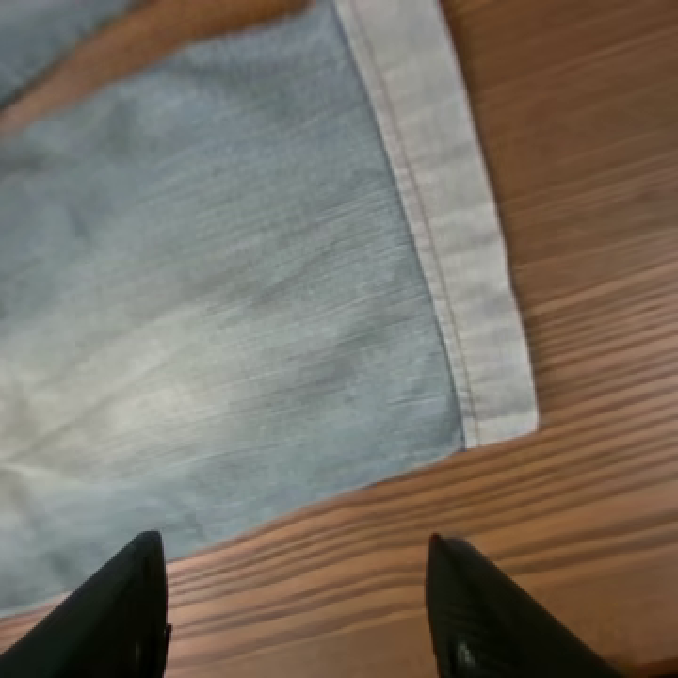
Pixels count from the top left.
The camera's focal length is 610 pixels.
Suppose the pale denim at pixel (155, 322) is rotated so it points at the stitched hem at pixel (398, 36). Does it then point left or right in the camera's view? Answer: Right
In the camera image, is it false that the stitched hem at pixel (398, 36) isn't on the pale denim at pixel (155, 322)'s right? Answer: Yes
